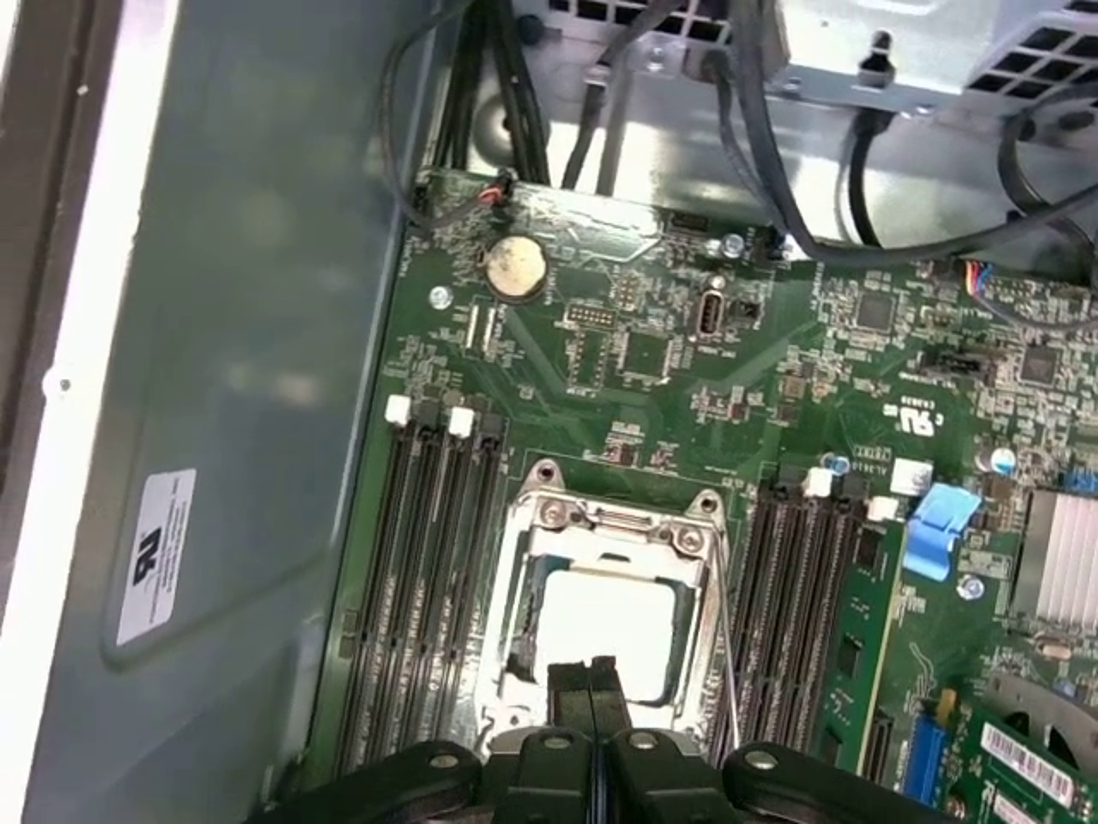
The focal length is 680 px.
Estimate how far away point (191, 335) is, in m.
0.119
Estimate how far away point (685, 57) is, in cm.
24.3
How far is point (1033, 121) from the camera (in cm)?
24.4
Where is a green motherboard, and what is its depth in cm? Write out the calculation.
Position in the image: (673, 364)
Edges: (357, 485), (1035, 489)
Apparent span = sqrt((1035 - 357)^2 + (489 - 485)^2) = 678 px
True span: about 23.0 cm
Depth = focal length * true span / apparent span = 680 * 23.0 / 678 = 23.1 cm
